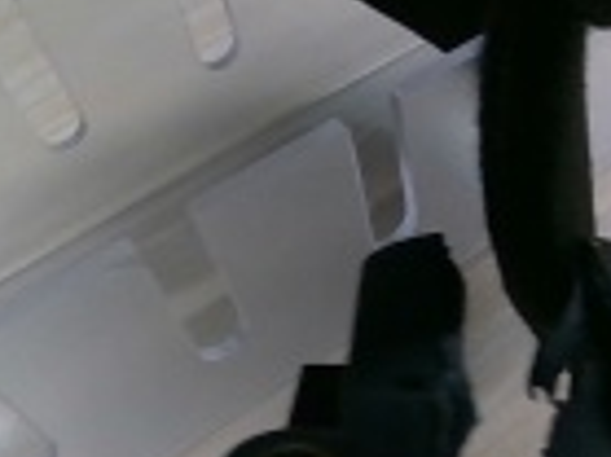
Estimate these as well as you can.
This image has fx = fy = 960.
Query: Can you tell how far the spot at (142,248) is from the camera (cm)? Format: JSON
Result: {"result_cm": 14.8}
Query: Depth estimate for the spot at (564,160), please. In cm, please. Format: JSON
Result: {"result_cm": 10.1}
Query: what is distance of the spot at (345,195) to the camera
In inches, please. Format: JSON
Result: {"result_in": 6.6}
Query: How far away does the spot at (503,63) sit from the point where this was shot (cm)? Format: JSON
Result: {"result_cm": 9.6}
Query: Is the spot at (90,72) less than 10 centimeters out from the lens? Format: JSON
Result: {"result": false}
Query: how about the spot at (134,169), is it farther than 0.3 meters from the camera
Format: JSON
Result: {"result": false}
